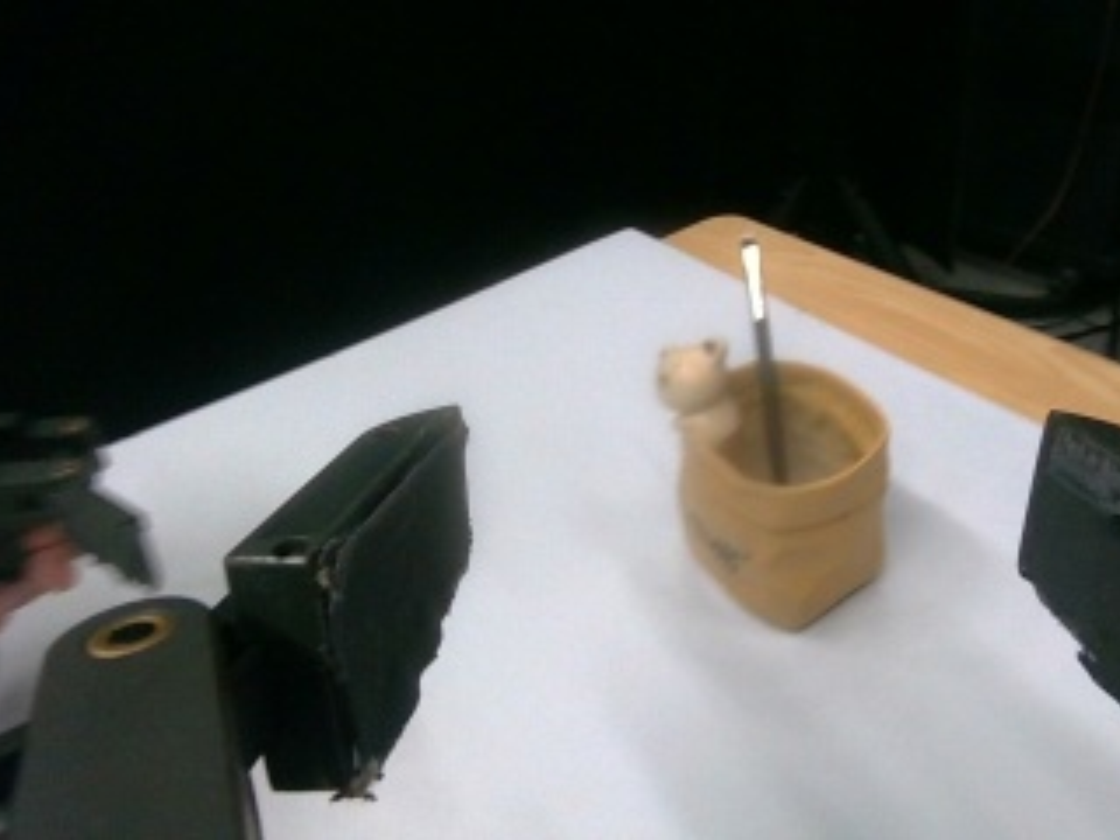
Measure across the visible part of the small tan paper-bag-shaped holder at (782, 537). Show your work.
True size ≈ 10.1 cm
Opposite edges: (777, 624), (789, 362)
Size in pixels = sqrt((789 - 777)^2 + (624 - 362)^2) = 262 px
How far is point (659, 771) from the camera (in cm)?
25.5
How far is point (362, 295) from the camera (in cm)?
108.6
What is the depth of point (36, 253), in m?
0.841
